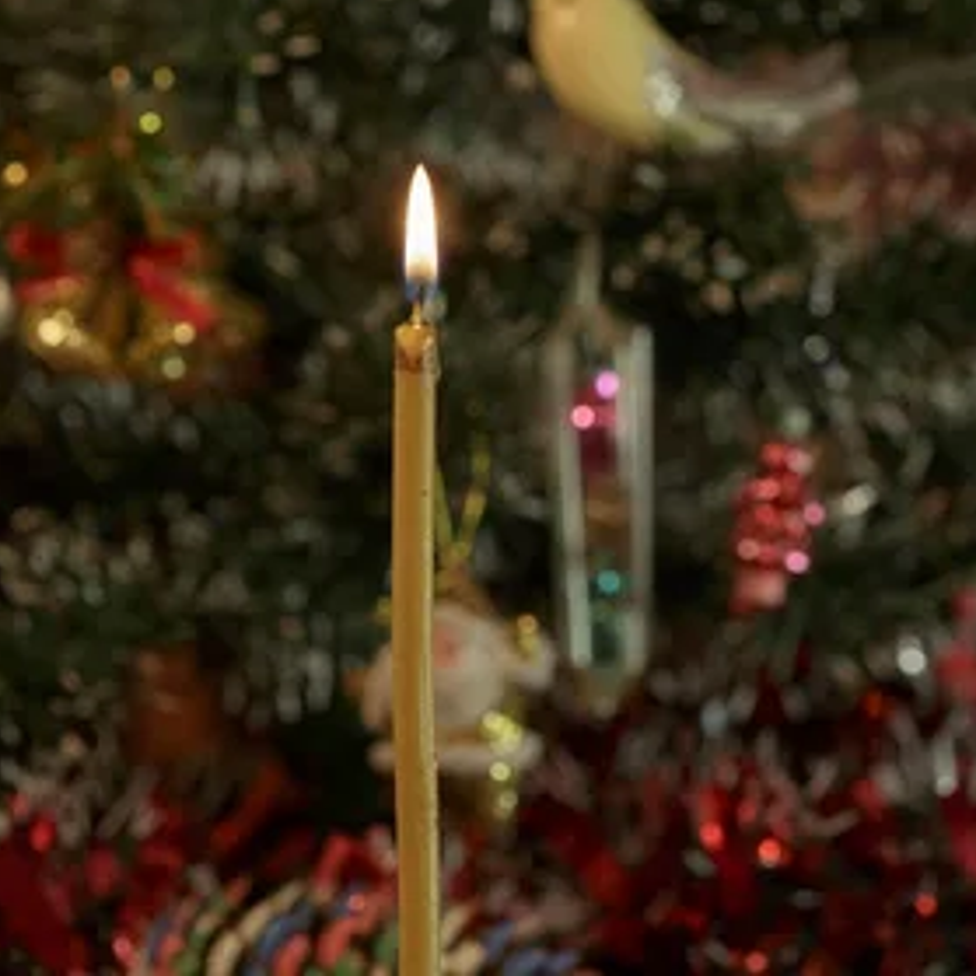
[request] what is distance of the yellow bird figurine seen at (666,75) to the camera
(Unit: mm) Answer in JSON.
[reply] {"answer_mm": 755}
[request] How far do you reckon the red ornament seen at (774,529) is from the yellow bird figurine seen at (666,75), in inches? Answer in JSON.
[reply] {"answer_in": 5.0}
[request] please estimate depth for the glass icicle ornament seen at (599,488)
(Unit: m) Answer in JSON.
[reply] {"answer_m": 0.772}
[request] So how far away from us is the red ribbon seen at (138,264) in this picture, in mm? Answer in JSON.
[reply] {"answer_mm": 757}
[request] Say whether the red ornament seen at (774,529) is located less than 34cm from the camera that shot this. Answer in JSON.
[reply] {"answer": false}
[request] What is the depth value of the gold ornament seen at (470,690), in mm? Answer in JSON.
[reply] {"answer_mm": 745}
